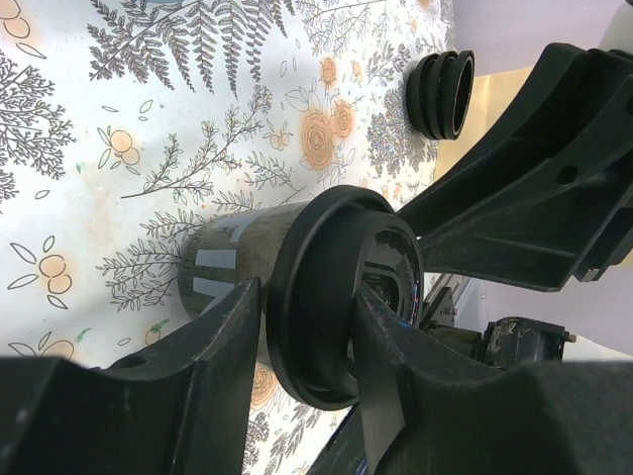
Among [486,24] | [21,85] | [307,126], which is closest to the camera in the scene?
[21,85]

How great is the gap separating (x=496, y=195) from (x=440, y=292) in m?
0.388

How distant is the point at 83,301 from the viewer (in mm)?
165

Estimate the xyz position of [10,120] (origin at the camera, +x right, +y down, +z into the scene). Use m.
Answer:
(-0.112, -0.043, 0.142)

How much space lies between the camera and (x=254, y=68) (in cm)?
24.2

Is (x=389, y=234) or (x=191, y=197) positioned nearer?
(x=389, y=234)

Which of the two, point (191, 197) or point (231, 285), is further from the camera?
point (191, 197)

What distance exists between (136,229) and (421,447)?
0.536 ft

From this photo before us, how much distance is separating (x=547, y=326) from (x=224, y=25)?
41.5 cm

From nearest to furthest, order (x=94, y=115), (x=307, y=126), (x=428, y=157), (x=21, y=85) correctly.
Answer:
(x=21, y=85)
(x=94, y=115)
(x=307, y=126)
(x=428, y=157)

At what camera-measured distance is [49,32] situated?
5.94 inches

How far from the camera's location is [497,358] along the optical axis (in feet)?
1.367

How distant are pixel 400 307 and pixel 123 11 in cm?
17.9

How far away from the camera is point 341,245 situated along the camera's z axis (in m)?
0.135

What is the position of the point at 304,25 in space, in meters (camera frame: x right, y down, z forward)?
(-0.009, -0.149, 0.278)

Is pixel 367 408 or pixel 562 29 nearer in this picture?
pixel 367 408

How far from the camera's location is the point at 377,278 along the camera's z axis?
0.156 m

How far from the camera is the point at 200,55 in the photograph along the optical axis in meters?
0.209

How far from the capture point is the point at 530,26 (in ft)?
1.746

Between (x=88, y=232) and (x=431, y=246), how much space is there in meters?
0.155

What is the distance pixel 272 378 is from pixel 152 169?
15.9cm

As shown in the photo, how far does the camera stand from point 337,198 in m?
0.145

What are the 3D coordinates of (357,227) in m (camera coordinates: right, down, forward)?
(0.014, -0.003, 0.138)
